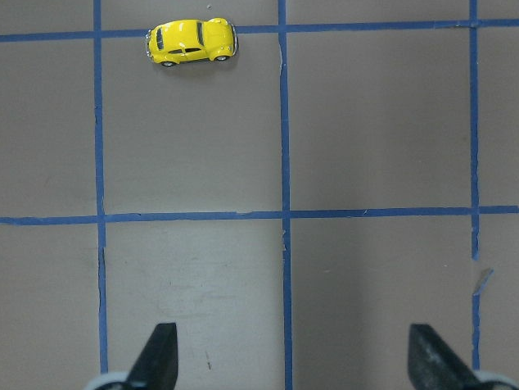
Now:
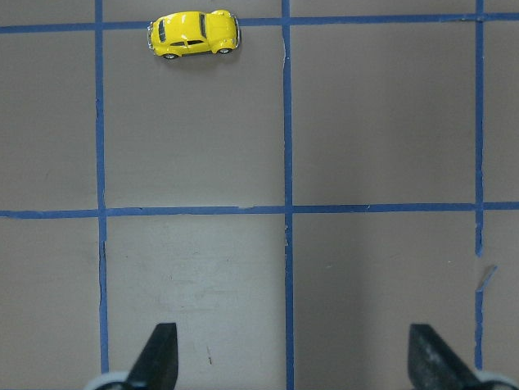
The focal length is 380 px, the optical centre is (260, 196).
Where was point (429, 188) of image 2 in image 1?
[425, 193]
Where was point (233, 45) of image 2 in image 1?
[230, 52]
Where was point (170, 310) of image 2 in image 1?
[169, 315]
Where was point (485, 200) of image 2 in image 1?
[480, 204]
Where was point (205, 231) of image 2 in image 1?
[204, 236]
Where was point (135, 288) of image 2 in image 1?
[134, 294]
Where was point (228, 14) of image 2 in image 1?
[225, 22]
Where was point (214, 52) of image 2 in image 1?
[211, 59]
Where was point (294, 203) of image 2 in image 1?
[291, 208]
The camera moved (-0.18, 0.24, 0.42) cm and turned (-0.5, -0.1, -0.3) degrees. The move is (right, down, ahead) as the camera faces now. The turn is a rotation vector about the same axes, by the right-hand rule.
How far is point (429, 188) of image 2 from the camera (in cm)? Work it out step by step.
Match in image 1: (425, 193)
Lens distortion: small
Corrected for the turn = (425, 193) rotated by (0.5, 0.1, 0.3) degrees = (426, 191)
Disparity in x = 426 − 429 = -3 px, too small to triangulate
Estimated depth ≈ 48.3 cm
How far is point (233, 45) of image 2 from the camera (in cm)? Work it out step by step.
Match in image 1: (230, 52)
Lens distortion: small
Corrected for the turn = (230, 52) rotated by (0.5, 0.1, 0.3) degrees = (231, 48)
Disparity in y = 48 − 45 = 3 px, too small to triangulate
Estimated depth ≈ 46.8 cm
